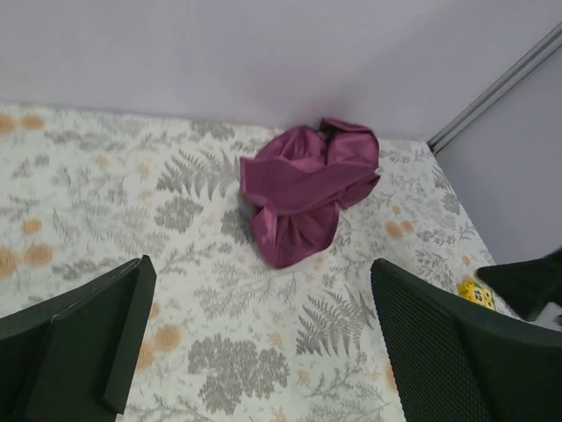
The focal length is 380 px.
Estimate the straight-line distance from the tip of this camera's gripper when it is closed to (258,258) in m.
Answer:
0.404

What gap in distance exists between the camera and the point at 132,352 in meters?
0.123

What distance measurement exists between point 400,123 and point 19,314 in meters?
0.862

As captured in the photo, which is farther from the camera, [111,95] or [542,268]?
[111,95]

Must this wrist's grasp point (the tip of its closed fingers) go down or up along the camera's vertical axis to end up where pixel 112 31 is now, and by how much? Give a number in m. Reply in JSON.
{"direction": "up", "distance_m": 0.246}

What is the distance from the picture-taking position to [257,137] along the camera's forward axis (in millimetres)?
687

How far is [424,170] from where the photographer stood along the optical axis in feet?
2.848

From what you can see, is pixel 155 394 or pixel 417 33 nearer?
pixel 155 394

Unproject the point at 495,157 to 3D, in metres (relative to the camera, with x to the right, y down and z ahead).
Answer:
(0.476, -0.118, 0.855)

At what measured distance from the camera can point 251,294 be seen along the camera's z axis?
51.2 centimetres

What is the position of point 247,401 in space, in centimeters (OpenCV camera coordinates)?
(-4.0, 22.3, 43.7)

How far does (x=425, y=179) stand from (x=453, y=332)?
2.704ft

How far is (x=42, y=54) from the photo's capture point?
461mm

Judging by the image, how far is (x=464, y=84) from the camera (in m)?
0.803

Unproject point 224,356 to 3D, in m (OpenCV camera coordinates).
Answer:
(-0.069, 0.177, 0.453)

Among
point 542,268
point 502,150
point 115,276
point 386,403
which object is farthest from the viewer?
point 502,150

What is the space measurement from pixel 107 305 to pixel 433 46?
720mm

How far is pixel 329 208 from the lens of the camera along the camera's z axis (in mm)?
635

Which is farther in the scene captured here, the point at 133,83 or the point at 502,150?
the point at 502,150

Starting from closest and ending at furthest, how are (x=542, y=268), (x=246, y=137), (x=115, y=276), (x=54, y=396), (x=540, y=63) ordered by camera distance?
1. (x=54, y=396)
2. (x=115, y=276)
3. (x=542, y=268)
4. (x=246, y=137)
5. (x=540, y=63)

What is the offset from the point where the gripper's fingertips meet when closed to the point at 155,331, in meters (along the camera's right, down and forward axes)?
(-0.138, 0.121, 0.284)

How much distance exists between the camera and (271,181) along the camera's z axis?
1.985ft

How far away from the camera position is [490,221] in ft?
2.847

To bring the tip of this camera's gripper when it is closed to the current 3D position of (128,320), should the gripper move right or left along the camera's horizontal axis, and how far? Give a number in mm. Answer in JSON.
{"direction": "left", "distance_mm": 41}

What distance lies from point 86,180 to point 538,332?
1.725ft

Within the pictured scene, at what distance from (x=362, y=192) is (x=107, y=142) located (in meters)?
0.438

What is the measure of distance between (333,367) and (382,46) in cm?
51.1
